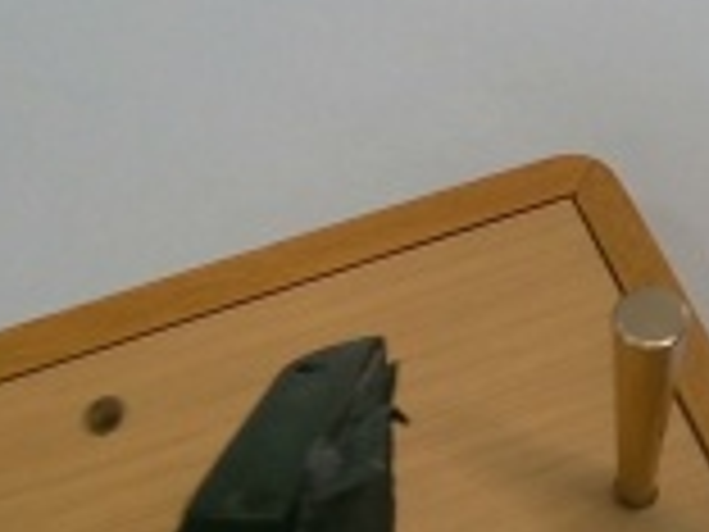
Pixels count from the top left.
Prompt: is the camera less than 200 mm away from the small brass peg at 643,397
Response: Yes

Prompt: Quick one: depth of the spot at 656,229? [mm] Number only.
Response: 178

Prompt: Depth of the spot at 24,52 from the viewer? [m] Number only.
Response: 0.233

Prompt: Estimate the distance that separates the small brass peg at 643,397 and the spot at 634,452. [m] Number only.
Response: 0.017

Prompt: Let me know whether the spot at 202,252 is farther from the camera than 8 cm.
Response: Yes

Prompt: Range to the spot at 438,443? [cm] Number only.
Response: 16.1

